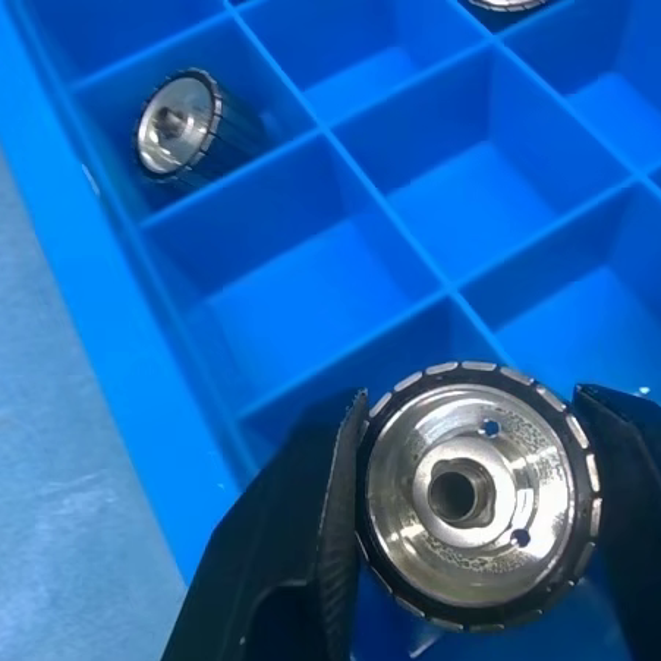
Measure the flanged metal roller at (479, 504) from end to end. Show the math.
Physical span: about 4.1 cm
Edges: (479, 362), (479, 630)
Span in pixels = 630 - 362 = 268 px
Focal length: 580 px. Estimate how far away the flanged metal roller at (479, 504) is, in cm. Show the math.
Depth = focal length * physical span / span in pixels = 580 * 4.1 / 268 = 8.9 cm
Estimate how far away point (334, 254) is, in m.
0.165
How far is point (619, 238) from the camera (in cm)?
14.3
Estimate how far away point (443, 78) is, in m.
0.150
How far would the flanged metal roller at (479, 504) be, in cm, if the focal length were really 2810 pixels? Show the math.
Depth = focal length * physical span / span in pixels = 2810 * 4.1 / 268 = 43.0 cm
